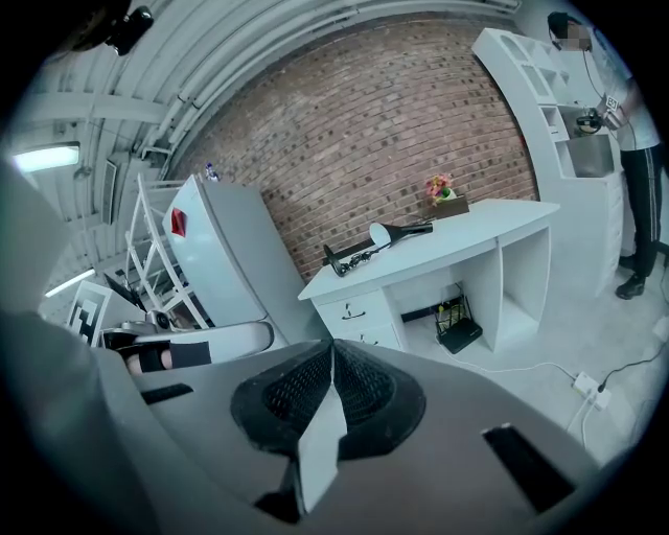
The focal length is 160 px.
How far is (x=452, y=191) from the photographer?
0.749m

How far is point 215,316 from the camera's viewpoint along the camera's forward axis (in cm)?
86.4

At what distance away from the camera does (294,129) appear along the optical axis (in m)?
0.922

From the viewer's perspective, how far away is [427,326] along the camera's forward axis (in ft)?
3.449

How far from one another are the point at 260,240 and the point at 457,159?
141.0 centimetres

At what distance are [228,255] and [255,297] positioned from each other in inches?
10.05

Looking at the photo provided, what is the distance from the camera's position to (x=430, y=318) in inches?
43.42

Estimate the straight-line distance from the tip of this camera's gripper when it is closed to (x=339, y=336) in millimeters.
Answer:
711

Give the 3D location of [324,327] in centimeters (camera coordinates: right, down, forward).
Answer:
(-9.3, 54.2, 131.2)

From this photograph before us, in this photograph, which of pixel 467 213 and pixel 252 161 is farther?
pixel 252 161

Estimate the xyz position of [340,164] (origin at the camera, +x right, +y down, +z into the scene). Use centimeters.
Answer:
(3.4, -68.2, 96.5)

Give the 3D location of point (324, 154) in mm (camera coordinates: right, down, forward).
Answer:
(-74, -766, 958)

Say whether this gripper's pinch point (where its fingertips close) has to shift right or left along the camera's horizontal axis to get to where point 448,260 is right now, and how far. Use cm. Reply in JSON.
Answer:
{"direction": "right", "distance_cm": 40.1}

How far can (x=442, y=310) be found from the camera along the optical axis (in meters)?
1.040

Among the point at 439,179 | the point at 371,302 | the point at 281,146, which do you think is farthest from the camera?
the point at 281,146

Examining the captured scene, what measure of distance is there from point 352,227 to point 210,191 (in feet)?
2.958

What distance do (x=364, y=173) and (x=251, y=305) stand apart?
3.464 ft

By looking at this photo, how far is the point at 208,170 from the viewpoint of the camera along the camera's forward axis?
0.766 metres

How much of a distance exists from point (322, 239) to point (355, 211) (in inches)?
12.72

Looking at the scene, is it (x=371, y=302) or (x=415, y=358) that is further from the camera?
(x=371, y=302)

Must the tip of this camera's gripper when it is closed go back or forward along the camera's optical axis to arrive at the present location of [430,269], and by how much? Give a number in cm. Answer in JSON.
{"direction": "forward", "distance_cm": 40.3}

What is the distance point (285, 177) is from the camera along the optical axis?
1065 mm

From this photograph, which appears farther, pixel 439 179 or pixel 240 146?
pixel 240 146

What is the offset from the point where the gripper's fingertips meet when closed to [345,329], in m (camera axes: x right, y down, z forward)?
(0.056, 0.257, 0.618)

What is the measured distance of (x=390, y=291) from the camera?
0.868 m

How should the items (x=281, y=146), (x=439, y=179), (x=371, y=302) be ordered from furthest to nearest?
(x=281, y=146) > (x=439, y=179) > (x=371, y=302)

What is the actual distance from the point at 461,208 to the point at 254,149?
1515 mm
